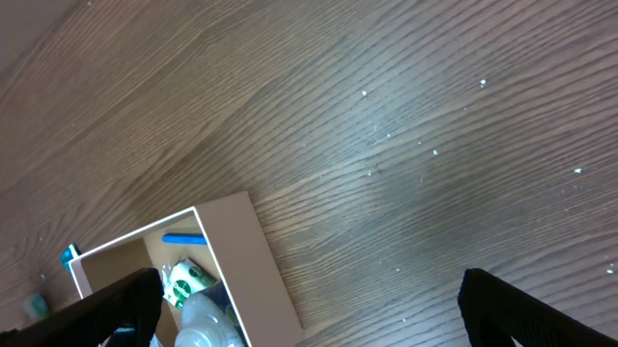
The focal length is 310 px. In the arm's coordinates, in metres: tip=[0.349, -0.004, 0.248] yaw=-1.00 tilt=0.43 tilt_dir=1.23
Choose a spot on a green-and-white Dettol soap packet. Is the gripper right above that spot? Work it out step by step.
Green-and-white Dettol soap packet: at (189, 280)
Where the gripper would land: (372, 184)
Gap right in the image ≈ -0.219 m
Gap up in the image ≈ -0.128 m
Image right, in the arm's axes = (cos(yaw), sin(yaw)) = (cos(-1.00), sin(-1.00)) = (0.540, -0.841)
Image up, in the arm's axes = (-sin(yaw), cos(yaw)) = (0.841, 0.540)
Move = gap right · image right + gap up · image up = -0.219 · (0.540, -0.841) + (-0.128) · (0.841, 0.540) = (-0.226, 0.115) m
New position = tip + move = (0.349, -0.004) + (-0.226, 0.115) = (0.123, 0.111) m
Length of the move = √((-0.226)² + 0.115²) = 0.254 m
Lined up (within 0.02 m)? 0.254 ≥ 0.02, so no
